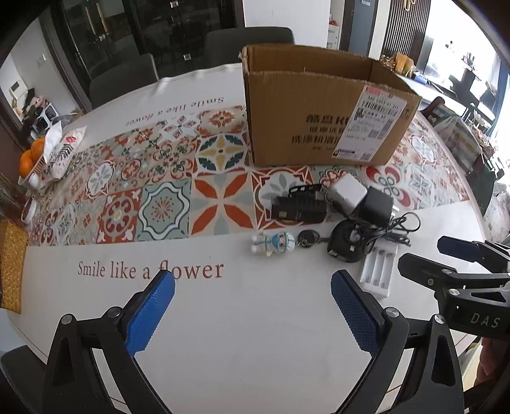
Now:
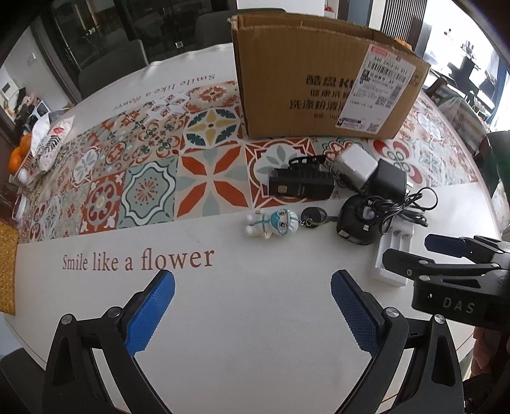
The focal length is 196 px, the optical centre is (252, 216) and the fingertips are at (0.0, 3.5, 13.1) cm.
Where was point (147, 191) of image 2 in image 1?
[163, 209]
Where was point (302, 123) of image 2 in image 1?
[301, 154]
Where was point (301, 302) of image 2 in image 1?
[297, 309]
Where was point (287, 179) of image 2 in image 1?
[287, 206]
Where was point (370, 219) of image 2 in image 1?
[356, 241]
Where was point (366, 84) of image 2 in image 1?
[360, 120]
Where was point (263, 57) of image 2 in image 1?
[270, 100]
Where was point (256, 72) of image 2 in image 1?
[263, 112]
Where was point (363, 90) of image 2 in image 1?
[357, 125]
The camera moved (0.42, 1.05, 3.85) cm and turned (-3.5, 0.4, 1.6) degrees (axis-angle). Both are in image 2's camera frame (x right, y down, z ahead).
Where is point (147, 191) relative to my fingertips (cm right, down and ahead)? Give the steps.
In image 1: (163, 209)
Lens distortion: too large to triangulate
Estimated depth ≈ 23.5 cm
Right of the camera ≈ -14.2 cm
Down from the camera ≈ -3.4 cm
Offset = (right, down, depth) - fingertips = (-14.2, -3.4, 23.5) - (0.0, 3.5, 13.1) = (-14.2, -6.9, 10.4) cm
If I closed now, would that point be between the fingertips? no
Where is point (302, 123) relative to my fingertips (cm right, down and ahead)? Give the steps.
In image 1: (301, 154)
Lens distortion: too large to triangulate
Estimated depth ≈ 22.2 cm
Right of the camera ≈ 6.2 cm
Down from the camera ≈ -11.7 cm
Offset = (right, down, depth) - fingertips = (6.2, -11.7, 22.2) - (0.0, 3.5, 13.1) = (6.2, -15.2, 9.1) cm
If I closed now, would that point be between the fingertips? no
